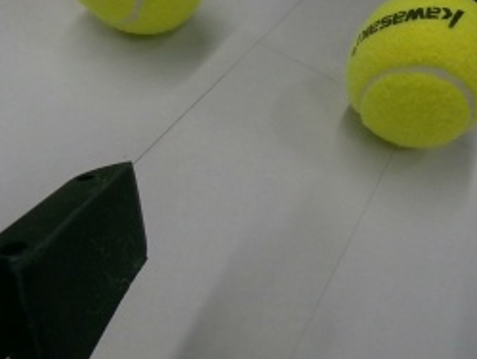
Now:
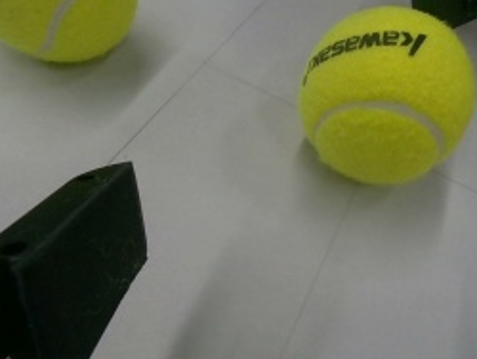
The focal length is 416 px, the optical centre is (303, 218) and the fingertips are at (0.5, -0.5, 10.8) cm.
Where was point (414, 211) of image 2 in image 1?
[444, 178]
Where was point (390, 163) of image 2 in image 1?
[427, 123]
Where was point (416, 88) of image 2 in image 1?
[454, 55]
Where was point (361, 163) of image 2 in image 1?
[401, 123]
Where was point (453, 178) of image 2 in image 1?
out of view
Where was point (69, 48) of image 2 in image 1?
[149, 19]
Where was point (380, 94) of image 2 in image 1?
[423, 59]
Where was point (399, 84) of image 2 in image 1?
[440, 52]
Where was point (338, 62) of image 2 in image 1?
[386, 32]
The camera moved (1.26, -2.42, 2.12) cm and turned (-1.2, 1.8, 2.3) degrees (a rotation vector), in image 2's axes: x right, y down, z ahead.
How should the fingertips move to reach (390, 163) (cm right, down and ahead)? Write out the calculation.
In image 1: (427, 123)
Lens distortion: small
Without the rotation = (427, 123) rotated by (1.2, -1.8, -2.3) degrees = (409, 110)
Shift in y = 110 - 163 = -53 px
Pixels from centre = 110 - 218 = -108 px
Depth = (focal length · move down - pixels from centre · move ahead) / shift = (416 · (-2.42) - (-108) · 2.12) / (-53) = (-1006.72 - (-228.96)) / (-53) = -777.76 / (-53) = 14.7 cm
Right of the camera = (x - centre x) · depth / focal length = (390 - 303) · 14.7 / 416 = 3.1 cm
Down from the camera = (y - centre y) · depth / focal length = (163 - 218) · 14.7 / 416 = -1.9 cm
From the fingertips = (right, down, depth) - fingertips = (3.1, -1.9, 14.7) - (0.5, -0.5, 10.8) = (2.6, -1.4, 3.9) cm
Would the fingertips close on that exact spot? no
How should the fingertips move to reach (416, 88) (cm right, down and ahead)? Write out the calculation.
In image 1: (454, 55)
Lens distortion: small
Without the rotation = (454, 55) rotated by (1.2, -1.8, -2.3) degrees = (434, 41)
Shift in y = 41 - 88 = -47 px
Pixels from centre = 41 - 218 = -177 px
Depth = (focal length · move down - pixels from centre · move ahead) / shift = (416 · (-2.42) - (-177) · 2.12) / (-47) = (-1006.72 - (-375.24)) / (-47) = -631.48 / (-47) = 13.4 cm
Right of the camera = (x - centre x) · depth / focal length = (416 - 303) · 13.4 / 416 = 3.6 cm
Down from the camera = (y - centre y) · depth / focal length = (88 - 218) · 13.4 / 416 = -4.2 cm
From the fingertips = (right, down, depth) - fingertips = (3.6, -4.2, 13.4) - (0.5, -0.5, 10.8) = (3.1, -3.7, 2.6) cm
Would the fingertips close on that exact spot? no
